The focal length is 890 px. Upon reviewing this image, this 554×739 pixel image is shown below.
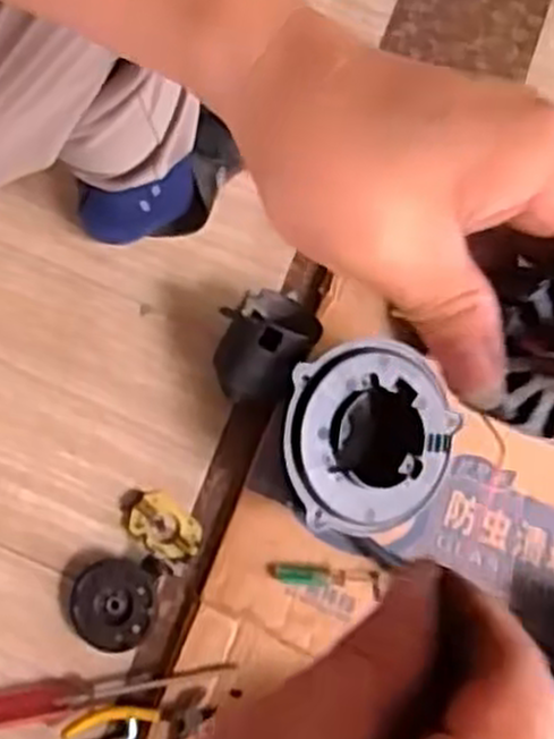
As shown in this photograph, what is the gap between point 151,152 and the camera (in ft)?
1.869

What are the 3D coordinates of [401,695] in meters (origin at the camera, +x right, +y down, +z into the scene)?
(0.028, 0.075, 0.225)

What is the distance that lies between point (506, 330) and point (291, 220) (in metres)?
0.069

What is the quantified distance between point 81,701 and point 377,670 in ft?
1.813

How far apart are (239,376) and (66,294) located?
184 mm

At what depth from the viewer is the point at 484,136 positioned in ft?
0.777

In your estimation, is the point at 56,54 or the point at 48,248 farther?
the point at 48,248

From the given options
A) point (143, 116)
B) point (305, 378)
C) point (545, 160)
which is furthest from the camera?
point (305, 378)

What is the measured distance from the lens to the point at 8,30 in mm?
357

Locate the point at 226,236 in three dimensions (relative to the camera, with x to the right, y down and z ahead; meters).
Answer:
(-0.050, -0.127, 0.834)

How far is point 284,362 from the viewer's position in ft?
2.408

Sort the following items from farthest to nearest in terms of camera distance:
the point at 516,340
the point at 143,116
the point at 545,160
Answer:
the point at 143,116 > the point at 516,340 > the point at 545,160

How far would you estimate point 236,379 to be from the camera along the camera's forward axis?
75.3 centimetres

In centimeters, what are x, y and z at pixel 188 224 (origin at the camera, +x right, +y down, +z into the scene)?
(-8.2, -13.3, 79.9)

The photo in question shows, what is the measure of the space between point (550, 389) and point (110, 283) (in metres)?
0.585

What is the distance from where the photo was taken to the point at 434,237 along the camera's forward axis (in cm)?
24.7

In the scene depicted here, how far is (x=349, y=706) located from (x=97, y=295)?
2.061ft

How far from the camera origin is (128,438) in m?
0.778

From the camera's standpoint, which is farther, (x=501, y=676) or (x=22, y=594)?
(x=22, y=594)

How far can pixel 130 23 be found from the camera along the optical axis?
26.8 cm

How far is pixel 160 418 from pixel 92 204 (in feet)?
0.651

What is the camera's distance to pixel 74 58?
39.4 cm

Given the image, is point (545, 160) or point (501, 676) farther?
point (545, 160)
